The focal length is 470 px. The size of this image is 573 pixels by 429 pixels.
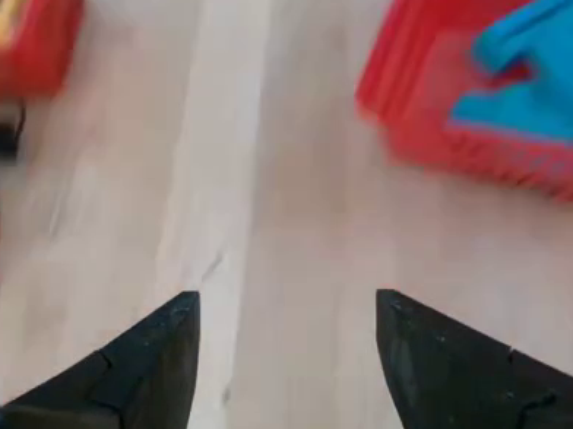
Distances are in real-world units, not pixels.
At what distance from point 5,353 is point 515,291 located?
0.819 feet

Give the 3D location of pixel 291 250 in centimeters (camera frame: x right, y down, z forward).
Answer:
(0.2, 1.8, 23.2)

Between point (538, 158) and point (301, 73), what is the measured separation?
0.138 m

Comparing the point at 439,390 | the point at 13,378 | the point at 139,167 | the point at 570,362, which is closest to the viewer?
the point at 439,390

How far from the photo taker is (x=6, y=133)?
27.1 centimetres

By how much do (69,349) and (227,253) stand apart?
95 mm

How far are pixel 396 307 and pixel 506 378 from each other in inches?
1.18

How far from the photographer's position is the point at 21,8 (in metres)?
0.267

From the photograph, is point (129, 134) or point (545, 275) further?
point (129, 134)

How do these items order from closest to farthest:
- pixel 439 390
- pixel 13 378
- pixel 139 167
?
pixel 439 390 < pixel 13 378 < pixel 139 167

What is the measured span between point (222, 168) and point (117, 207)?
0.209 ft

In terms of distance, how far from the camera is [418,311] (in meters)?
0.093

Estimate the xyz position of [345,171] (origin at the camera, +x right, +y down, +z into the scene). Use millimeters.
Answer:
(29, -22, 244)

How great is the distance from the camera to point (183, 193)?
255 millimetres

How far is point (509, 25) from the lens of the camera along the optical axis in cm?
24.3

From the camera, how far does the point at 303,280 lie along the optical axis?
22.5 centimetres

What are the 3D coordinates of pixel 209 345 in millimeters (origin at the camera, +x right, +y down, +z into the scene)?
(-37, 62, 220)

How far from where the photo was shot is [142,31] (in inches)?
12.19

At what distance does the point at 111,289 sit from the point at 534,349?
0.195 m

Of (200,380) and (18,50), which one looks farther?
(18,50)

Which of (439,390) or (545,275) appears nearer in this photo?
(439,390)

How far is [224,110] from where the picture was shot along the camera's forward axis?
0.272 metres

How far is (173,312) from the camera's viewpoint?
89 millimetres
